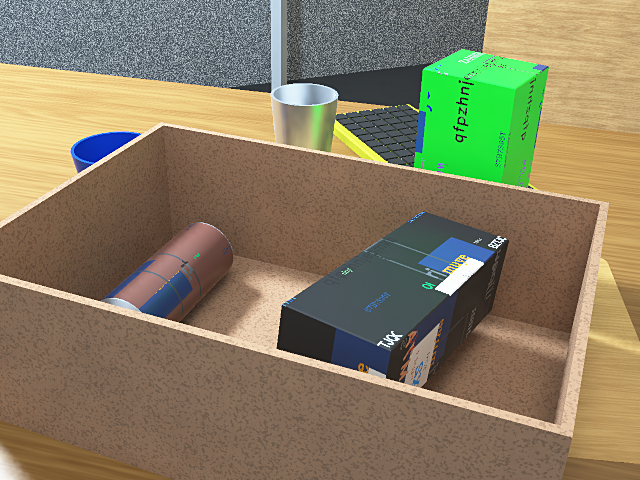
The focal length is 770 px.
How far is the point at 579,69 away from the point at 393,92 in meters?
1.623

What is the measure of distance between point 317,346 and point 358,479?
76 mm

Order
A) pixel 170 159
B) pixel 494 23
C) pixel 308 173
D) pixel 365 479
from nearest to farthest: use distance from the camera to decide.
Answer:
1. pixel 365 479
2. pixel 308 173
3. pixel 170 159
4. pixel 494 23

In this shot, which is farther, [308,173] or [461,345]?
[308,173]

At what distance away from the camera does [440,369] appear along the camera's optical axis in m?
0.579

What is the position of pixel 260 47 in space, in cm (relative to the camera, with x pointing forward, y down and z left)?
(329.9, -82.3, 25.4)

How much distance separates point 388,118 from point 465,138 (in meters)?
0.392

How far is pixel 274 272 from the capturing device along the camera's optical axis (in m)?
0.691

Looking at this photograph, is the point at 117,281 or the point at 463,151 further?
the point at 117,281

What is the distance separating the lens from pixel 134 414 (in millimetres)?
468

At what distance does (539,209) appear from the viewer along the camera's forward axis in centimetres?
58.3

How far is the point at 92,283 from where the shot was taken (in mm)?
626

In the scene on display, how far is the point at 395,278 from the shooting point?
493 mm

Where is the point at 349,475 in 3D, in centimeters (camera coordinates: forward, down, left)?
(42.3, 12.9, -1.6)

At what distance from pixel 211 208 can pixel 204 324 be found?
4.92 inches

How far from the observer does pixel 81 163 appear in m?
0.713

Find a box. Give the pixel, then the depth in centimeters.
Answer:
(398, 301), 46.6 centimeters

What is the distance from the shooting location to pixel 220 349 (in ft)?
1.361
